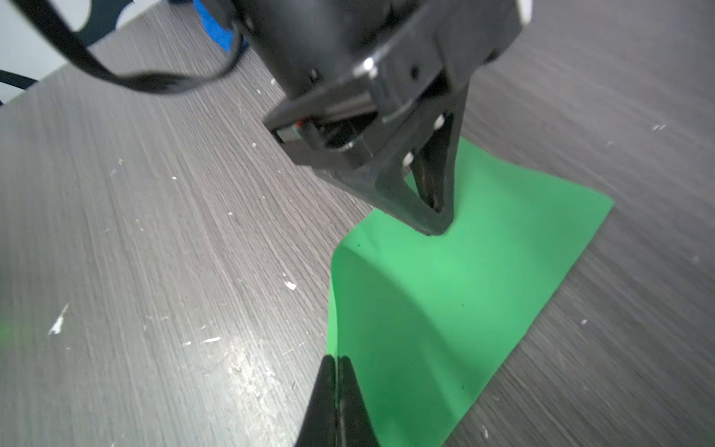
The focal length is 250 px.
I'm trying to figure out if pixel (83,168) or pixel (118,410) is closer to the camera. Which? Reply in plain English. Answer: The nearer one is pixel (118,410).
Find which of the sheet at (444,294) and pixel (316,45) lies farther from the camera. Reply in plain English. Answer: That's the sheet at (444,294).
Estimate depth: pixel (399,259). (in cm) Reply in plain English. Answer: Pixel (399,259) sits about 14.9 cm away.
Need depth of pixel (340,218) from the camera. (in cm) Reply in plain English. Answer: Around 16.7 cm.
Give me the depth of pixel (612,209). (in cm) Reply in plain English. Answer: I'd estimate 13.8 cm.
